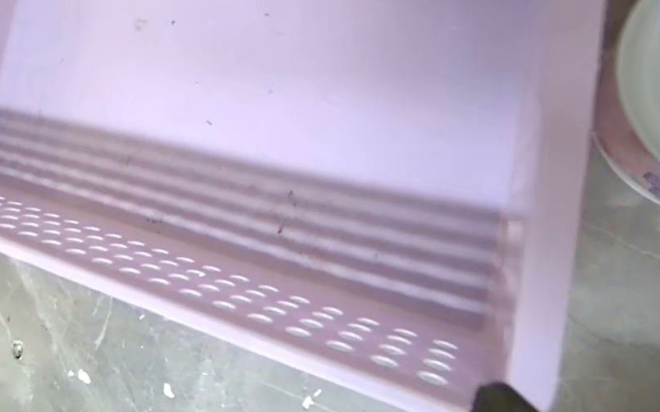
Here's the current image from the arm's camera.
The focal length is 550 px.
Operator: I'm trying to figure out how much farther back pixel (653, 216) is than pixel (510, 356). Any idea? In centimetres, please. Answer in JSON.
Robot: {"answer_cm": 6.5}
Operator: Would you say pixel (558, 16) or pixel (68, 350) is farther from the camera? Answer in JSON.
Robot: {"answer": "pixel (68, 350)"}
Operator: How far off is pixel (2, 337) from whoever took this picture? In centimetres, please. Answer in JSON.
Robot: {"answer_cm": 32.0}
Operator: dist pixel (2, 337) to pixel (510, 356)? In centimetres, please. Answer in JSON.
Robot: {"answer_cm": 28.4}
Operator: What's the range from the camera to pixel (465, 218)? In centimetres, please. Answer in JSON.
Robot: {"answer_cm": 26.3}
